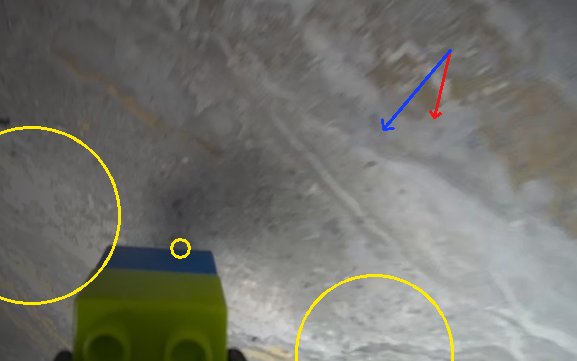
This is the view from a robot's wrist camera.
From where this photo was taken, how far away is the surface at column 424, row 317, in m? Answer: about 0.171 m
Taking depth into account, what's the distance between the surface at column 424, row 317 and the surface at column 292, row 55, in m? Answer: about 0.096 m
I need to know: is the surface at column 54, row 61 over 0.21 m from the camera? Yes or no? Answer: no
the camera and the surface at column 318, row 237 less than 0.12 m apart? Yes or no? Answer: no
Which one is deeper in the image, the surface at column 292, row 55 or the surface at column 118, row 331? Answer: the surface at column 292, row 55
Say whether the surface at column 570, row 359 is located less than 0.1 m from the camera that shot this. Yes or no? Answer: no
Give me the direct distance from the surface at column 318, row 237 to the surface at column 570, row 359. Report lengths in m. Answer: about 0.093 m
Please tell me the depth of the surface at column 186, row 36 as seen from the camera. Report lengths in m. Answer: about 0.132 m
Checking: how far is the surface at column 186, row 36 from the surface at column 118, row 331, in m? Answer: about 0.090 m
